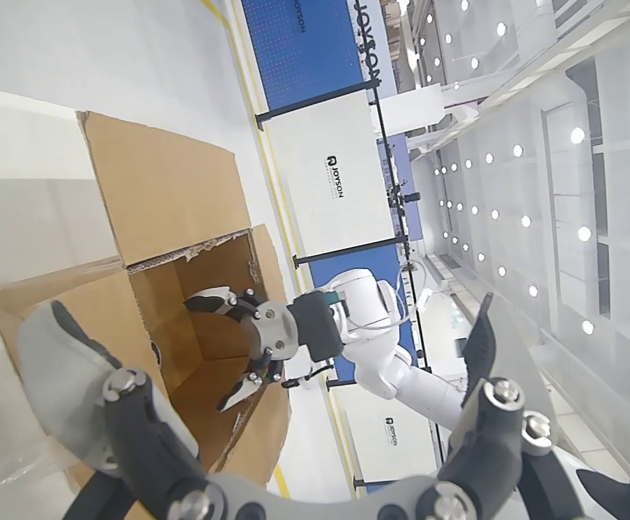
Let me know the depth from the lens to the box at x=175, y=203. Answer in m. 0.34 m.
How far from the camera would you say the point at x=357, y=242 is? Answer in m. 3.24 m.
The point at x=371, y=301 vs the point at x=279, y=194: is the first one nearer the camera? Yes.
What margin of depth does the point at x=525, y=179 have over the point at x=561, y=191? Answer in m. 0.79 m.
